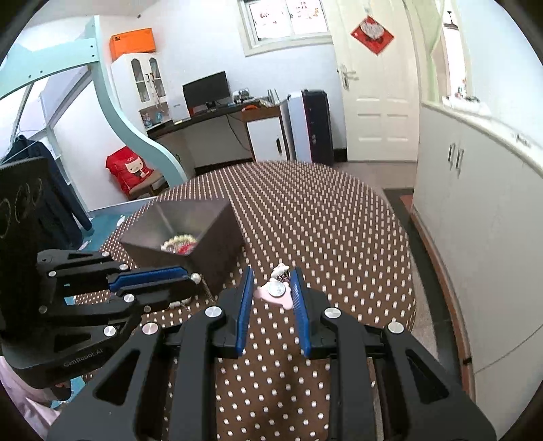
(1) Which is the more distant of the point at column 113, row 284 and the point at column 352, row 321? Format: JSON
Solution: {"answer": "point at column 113, row 284"}
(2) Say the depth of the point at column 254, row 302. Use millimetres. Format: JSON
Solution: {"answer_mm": 205}
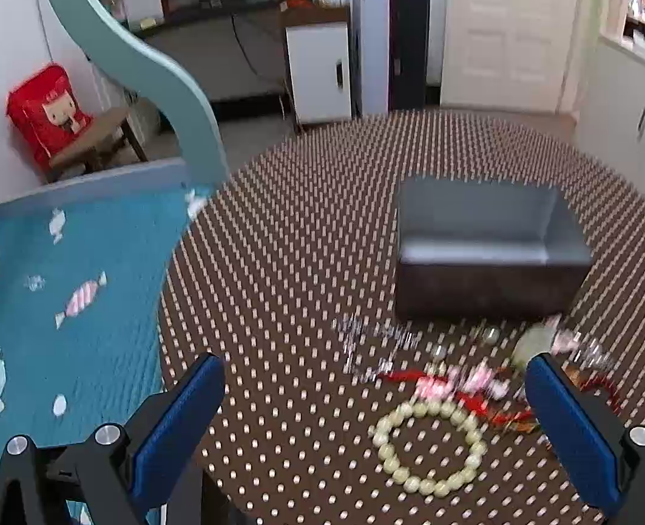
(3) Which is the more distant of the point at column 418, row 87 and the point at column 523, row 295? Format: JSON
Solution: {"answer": "point at column 418, row 87"}
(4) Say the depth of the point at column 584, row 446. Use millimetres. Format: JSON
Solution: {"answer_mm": 62}
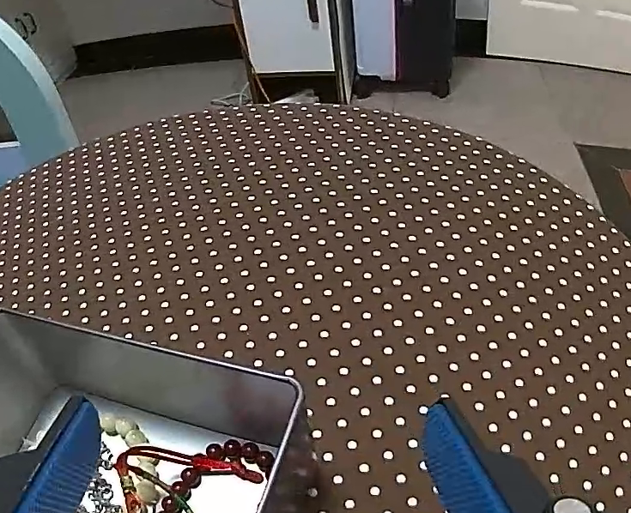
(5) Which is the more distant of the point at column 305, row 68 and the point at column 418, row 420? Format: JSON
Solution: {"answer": "point at column 305, row 68"}
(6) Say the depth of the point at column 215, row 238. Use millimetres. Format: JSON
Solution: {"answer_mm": 317}
